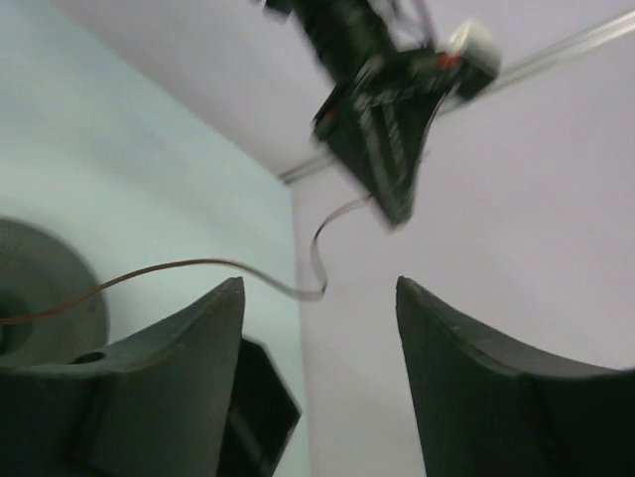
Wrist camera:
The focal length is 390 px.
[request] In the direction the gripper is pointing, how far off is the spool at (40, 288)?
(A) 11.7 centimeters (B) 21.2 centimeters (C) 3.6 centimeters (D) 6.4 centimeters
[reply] (A)
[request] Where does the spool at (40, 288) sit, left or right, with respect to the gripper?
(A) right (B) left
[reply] (B)
